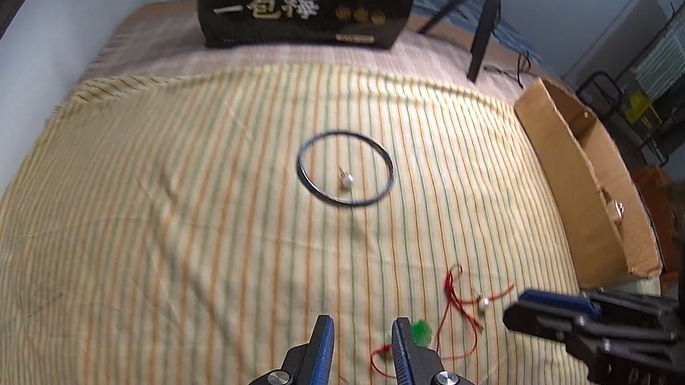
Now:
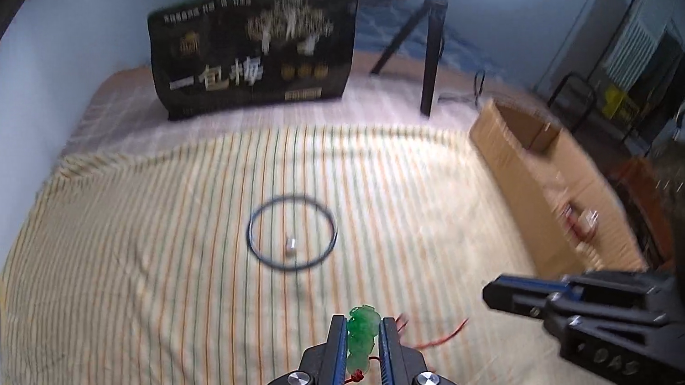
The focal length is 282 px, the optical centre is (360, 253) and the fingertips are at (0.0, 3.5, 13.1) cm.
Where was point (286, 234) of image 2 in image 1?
[341, 168]
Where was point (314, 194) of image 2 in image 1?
[370, 133]
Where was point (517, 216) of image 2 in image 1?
[555, 191]
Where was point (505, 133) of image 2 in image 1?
[556, 110]
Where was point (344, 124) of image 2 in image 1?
[397, 73]
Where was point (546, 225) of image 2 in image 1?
[585, 203]
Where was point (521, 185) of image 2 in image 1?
[565, 161]
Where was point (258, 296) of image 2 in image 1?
[308, 230]
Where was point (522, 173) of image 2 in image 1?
[570, 149]
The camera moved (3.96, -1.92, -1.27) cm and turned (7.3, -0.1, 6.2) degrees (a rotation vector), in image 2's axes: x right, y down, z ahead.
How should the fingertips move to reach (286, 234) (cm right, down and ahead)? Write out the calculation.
Match in image 1: (341, 168)
Lens distortion: small
With the camera's turn undone = (341, 168) rotated by (-7.3, 0.1, -6.2) degrees = (335, 208)
Disparity in x = 335 - 286 = 49 px
Pixels from centre = 335 - 360 = -25 px
Depth = (focal length * move right - pixels from centre * move ahead) / disparity = (282 * 3.96 - (-25) * (-1.27)) / 49 = (1116.72 - 31.75) / 49 = 1084.97 / 49 = 22.1 cm
Right of the camera ≈ -6.0 cm
Down from the camera ≈ -1.6 cm
Offset = (right, down, depth) - fingertips = (-6.0, -1.6, 22.1) - (0.0, 3.5, 13.1) = (-6.0, -5.1, 9.0) cm
Between the fingers? no
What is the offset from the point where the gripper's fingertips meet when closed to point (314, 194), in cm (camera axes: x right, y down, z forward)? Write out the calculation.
Match in image 1: (370, 133)
Lens distortion: small
With the camera's turn undone = (370, 133) rotated by (-7.3, 0.1, -6.2) degrees = (359, 173)
Disparity in x = 359 - 314 = 45 px
Pixels from centre = 359 - 360 = -1 px
Depth = (focal length * move right - pixels from centre * move ahead) / disparity = (282 * 3.96 - (-1) * (-1.27)) / 45 = (1116.72 - 1.27) / 45 = 1115.45 / 45 = 24.8 cm
Right of the camera ≈ -4.2 cm
Down from the camera ≈ -5.4 cm
Offset = (right, down, depth) - fingertips = (-4.2, -5.4, 24.8) - (0.0, 3.5, 13.1) = (-4.2, -8.9, 11.7) cm
Between the fingers? no
